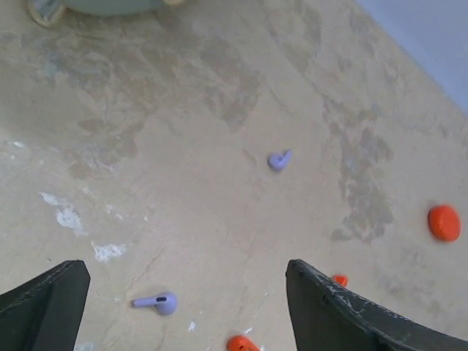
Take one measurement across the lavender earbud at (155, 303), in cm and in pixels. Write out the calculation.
Physical size ≈ 3.2 cm
Opposite edges: (132, 303), (176, 303)
Size in pixels = 176 − 132 = 44 px
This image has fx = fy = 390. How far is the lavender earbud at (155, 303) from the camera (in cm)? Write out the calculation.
Distance = focal length × physical size ÷ size in pixels = 390 × 3.2 ÷ 44 = 28.4 cm
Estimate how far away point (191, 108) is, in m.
0.346
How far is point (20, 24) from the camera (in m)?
0.283
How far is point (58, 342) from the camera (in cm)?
11.9
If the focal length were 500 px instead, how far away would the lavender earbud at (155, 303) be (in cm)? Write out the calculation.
Distance = focal length × physical size ÷ size in pixels = 500 × 3.2 ÷ 44 = 36.4 cm
